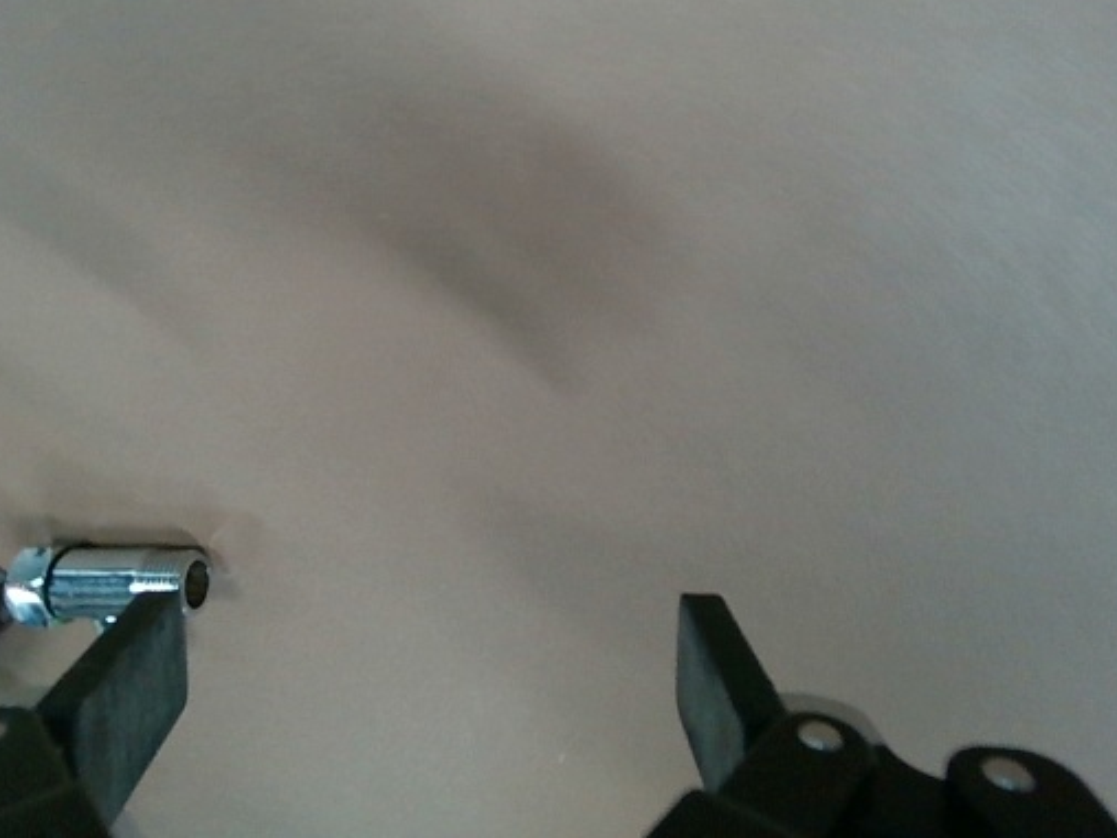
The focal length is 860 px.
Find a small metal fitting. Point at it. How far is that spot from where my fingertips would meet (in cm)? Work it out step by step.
Where the fingertips would meet: pixel (430, 641), depth ≈ 16.4 cm
Small metal fitting: pixel (64, 583), depth ≈ 25.4 cm
Ahead = object depth − fingertip depth = 25.4 − 16.4 = 9.0 cm
Right of the fingertips ≈ -11.6 cm
Down from the fingertips ≈ 1.7 cm
Total distance = √(ahead² + right² + down²) = √(9.0² + (-11.6)² + 1.7²) = 14.8 cm
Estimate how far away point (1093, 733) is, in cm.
22.8
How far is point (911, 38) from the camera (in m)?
0.17
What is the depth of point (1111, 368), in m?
0.19
